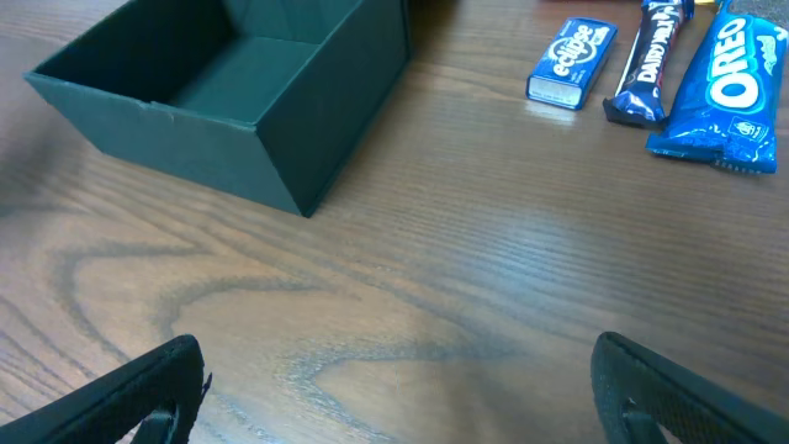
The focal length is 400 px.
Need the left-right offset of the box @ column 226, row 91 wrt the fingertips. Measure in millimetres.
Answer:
Something like 147 mm left.
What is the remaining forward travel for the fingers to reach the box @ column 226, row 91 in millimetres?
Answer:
About 292 mm along the axis.
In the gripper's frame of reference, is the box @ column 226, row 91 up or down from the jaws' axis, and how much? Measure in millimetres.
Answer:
The up/down move of the end effector in its own frame that lines it up with the box @ column 226, row 91 is 29 mm up.
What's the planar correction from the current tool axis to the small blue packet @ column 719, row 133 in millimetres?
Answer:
182 mm right and 23 mm up should do it.
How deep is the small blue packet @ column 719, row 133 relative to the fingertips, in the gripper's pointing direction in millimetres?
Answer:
About 150 mm along the axis.
